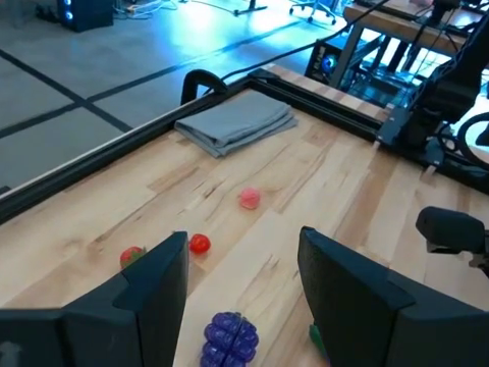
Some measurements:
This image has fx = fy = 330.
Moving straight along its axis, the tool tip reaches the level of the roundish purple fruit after 13.3 cm.
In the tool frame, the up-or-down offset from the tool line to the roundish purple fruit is 16.5 cm down.
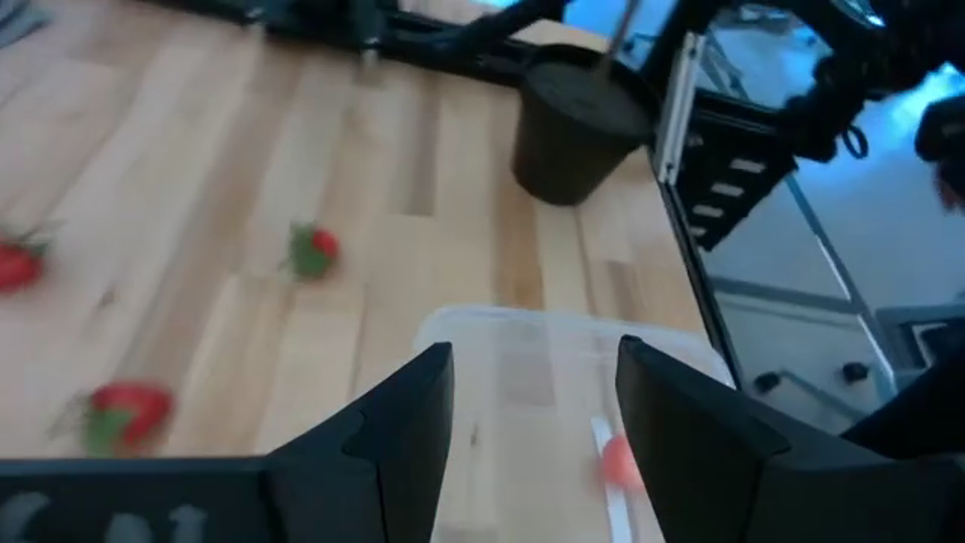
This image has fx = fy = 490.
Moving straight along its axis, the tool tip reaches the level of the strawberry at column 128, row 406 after 9.9 cm.
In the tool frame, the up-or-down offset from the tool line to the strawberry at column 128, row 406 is 8.2 cm down.
